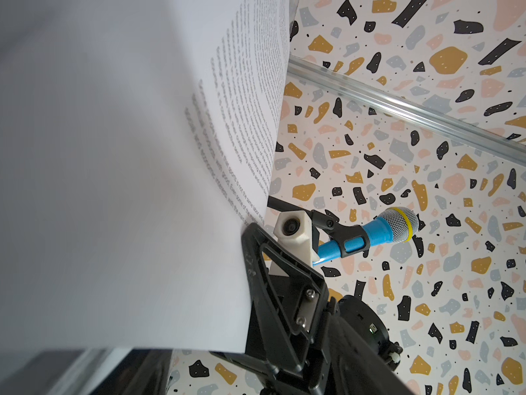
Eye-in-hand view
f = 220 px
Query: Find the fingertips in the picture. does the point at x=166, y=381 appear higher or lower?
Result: lower
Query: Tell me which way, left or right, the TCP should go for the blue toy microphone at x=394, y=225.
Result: right
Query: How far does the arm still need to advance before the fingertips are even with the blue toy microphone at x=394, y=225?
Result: about 0.210 metres
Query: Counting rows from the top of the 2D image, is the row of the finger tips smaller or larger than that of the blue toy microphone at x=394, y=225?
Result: larger
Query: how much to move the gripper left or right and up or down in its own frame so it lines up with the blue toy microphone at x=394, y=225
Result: 0.212 metres right, then 0.076 metres down
